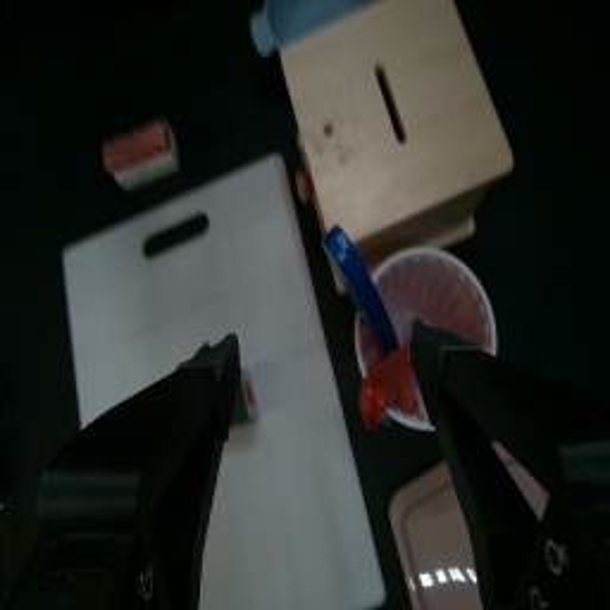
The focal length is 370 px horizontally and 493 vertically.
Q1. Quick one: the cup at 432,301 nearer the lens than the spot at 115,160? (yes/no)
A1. Yes

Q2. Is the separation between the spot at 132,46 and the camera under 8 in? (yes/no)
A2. No

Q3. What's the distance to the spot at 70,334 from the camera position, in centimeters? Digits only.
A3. 43.7

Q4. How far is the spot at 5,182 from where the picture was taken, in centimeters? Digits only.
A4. 48.8

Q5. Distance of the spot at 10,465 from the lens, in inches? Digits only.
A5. 16.3

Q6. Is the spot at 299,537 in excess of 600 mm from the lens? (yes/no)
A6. No

